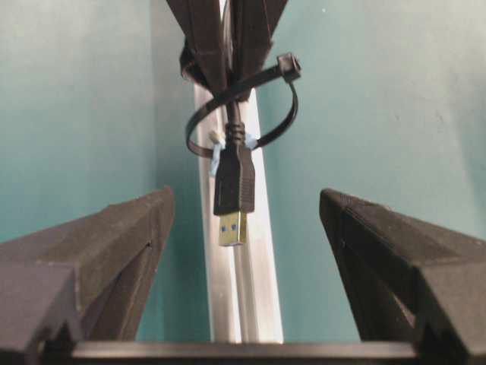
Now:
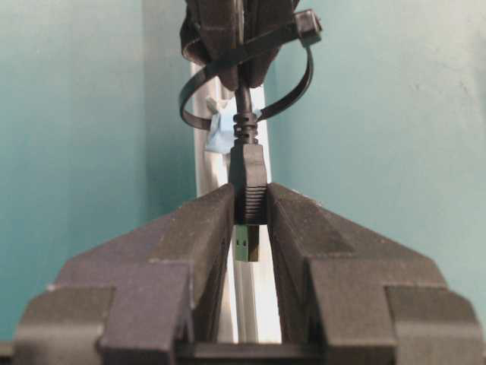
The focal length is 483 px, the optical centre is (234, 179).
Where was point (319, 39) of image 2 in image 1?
[299, 76]
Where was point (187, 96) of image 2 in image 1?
[193, 127]
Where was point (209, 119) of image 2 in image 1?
[212, 149]
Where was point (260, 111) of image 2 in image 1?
[257, 140]
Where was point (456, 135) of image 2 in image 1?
[435, 160]
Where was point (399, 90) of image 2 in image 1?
[381, 121]
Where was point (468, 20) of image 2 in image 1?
[441, 58]
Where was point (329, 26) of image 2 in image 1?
[317, 67]
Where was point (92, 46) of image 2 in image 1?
[108, 90]
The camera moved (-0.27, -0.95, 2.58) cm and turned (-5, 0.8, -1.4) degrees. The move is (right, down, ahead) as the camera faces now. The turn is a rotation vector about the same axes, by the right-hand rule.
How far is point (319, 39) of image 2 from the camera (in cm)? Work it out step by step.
In image 1: (299, 76)
Lens distortion: small
With the camera's turn undone = (299, 76) rotated by (5, -0.8, 1.4) degrees = (297, 33)
Disparity in x = 297 - 319 = -22 px
Pixels from centre = 297 - 234 = 63 px
Depth = (focal length * move right - pixels from centre * move ahead) / disparity = (483 * (-0.27) - 63 * 2.58) / (-22) = (-130.41 - 162.54) / (-22) = -292.95 / (-22) = 13.3 cm
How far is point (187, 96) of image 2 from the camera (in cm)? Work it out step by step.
In image 1: (193, 127)
Lens distortion: small
With the camera's turn undone = (193, 127) rotated by (5, -0.8, 1.4) degrees = (187, 83)
Disparity in y = 83 - 96 = -13 px
Pixels from centre = 83 - 179 = -96 px
Depth = (focal length * move down - pixels from centre * move ahead) / disparity = (483 * (-0.95) - (-96) * 2.58) / (-13) = (-458.85 - (-247.68)) / (-13) = -211.17 / (-13) = 16.2 cm
